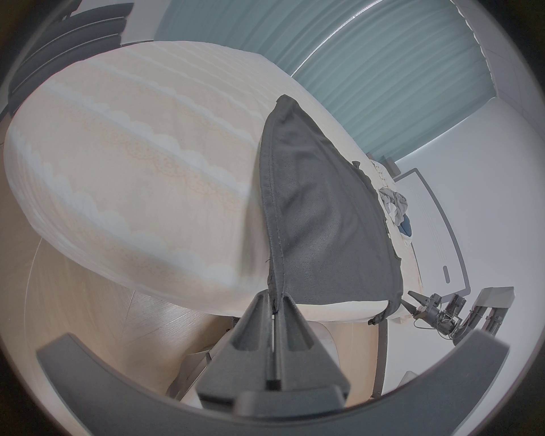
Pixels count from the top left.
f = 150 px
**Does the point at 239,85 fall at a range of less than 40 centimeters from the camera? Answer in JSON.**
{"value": true}

